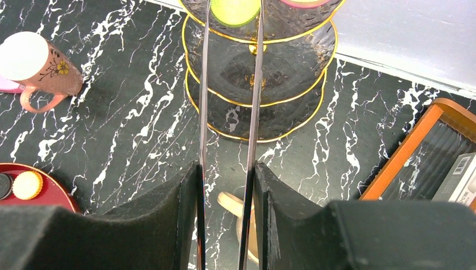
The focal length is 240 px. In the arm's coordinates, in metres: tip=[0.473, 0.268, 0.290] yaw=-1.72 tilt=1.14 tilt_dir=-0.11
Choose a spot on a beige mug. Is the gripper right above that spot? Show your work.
Beige mug: at (232, 203)
Going straight down, the gripper lands at: (245, 189)
Gap right in the image ≈ -0.015 m
Gap up in the image ≈ -0.023 m
Image right, in the arm's axes = (cos(yaw), sin(yaw)) = (cos(-1.72), sin(-1.72)) = (-0.149, -0.989)
Image up, in the arm's axes = (-sin(yaw), cos(yaw)) = (0.989, -0.149)
Move = gap right × image right + gap up × image up = -0.015 × (-0.149, -0.989) + (-0.023) × (0.989, -0.149) = (-0.021, 0.018) m
New position = tip + move = (0.473, 0.268) + (-0.021, 0.018) = (0.452, 0.286) m
Distance to move = √((-0.021)² + 0.018²) = 0.028 m
Lined up (within 0.02 m)? 0.028 ≥ 0.02, so no
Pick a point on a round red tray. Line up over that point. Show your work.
Round red tray: at (53, 196)
Going straight down, the gripper lands at: (245, 189)
Gap right in the image ≈ -0.333 m
Gap up in the image ≈ -0.011 m
Image right, in the arm's axes = (cos(yaw), sin(yaw)) = (cos(-1.72), sin(-1.72)) = (-0.149, -0.989)
Image up, in the arm's axes = (-sin(yaw), cos(yaw)) = (0.989, -0.149)
Move = gap right × image right + gap up × image up = -0.333 × (-0.149, -0.989) + (-0.011) × (0.989, -0.149) = (0.039, 0.331) m
New position = tip + move = (0.473, 0.268) + (0.039, 0.331) = (0.512, 0.599) m
Distance to move = √(0.039² + 0.331²) = 0.333 m
Lined up before the move (within 0.02 m)? 0.333 ≥ 0.02, so no
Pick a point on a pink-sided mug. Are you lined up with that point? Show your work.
Pink-sided mug: at (35, 66)
Going straight down, the gripper lands at: (245, 189)
Gap right in the image ≈ -0.310 m
Gap up in the image ≈ 0.178 m
Image right, in the arm's axes = (cos(yaw), sin(yaw)) = (cos(-1.72), sin(-1.72)) = (-0.149, -0.989)
Image up, in the arm's axes = (-sin(yaw), cos(yaw)) = (0.989, -0.149)
Move = gap right × image right + gap up × image up = -0.310 × (-0.149, -0.989) + 0.178 × (0.989, -0.149) = (0.222, 0.280) m
New position = tip + move = (0.473, 0.268) + (0.222, 0.280) = (0.695, 0.548) m
Distance to move = √(0.222² + 0.280²) = 0.357 m
Lined up (within 0.02 m)? 0.357 ≥ 0.02, so no
